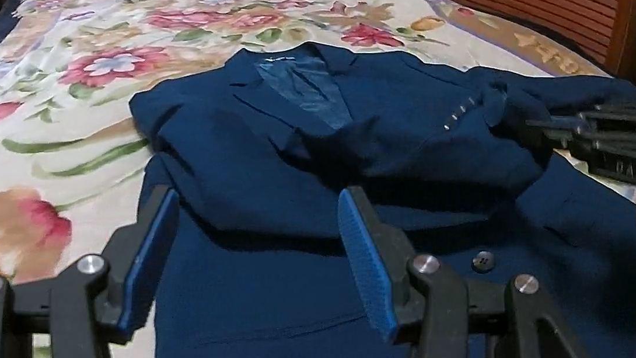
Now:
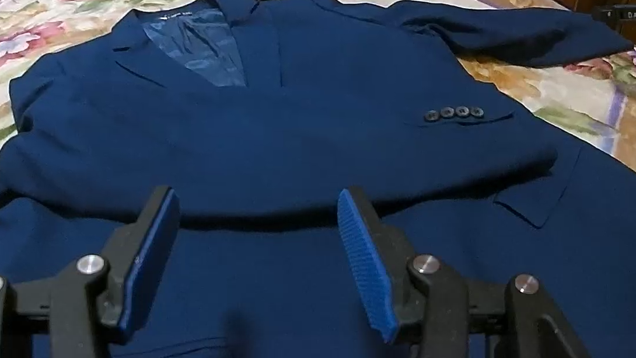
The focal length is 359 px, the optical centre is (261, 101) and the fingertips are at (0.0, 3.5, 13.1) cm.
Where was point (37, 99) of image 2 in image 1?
[168, 121]
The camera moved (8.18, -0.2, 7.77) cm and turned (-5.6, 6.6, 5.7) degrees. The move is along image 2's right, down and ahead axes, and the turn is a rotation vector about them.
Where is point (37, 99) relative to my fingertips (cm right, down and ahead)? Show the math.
Match in image 1: (168, 121)
Lens distortion: too large to triangulate
Depth ≈ 27.6 cm
Right of the camera ≈ -20.0 cm
Down from the camera ≈ -0.2 cm
Offset = (right, down, depth) − fingertips = (-20.0, -0.2, 27.6) − (0.0, 3.5, 13.1) = (-20.0, -3.7, 14.5) cm
If I closed now, would that point be between the fingertips? no
